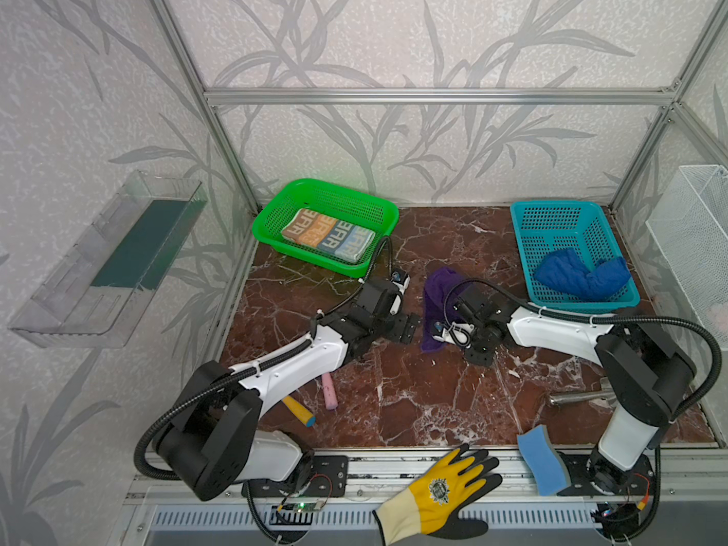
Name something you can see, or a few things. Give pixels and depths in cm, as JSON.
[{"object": "green circuit board", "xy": [283, 514], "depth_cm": 73.5}, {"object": "purple pink toy rake", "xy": [331, 402], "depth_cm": 83.2}, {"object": "blue sponge", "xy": [547, 467], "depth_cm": 71.9}, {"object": "yellow black work glove", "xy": [434, 506], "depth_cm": 70.0}]
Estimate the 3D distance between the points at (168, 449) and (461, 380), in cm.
59.8
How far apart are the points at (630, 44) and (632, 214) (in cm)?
52.5
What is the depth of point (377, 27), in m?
0.864
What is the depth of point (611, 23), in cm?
86.2
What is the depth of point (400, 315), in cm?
78.8
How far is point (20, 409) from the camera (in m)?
0.548
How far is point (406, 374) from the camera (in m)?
0.893
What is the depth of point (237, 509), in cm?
72.1
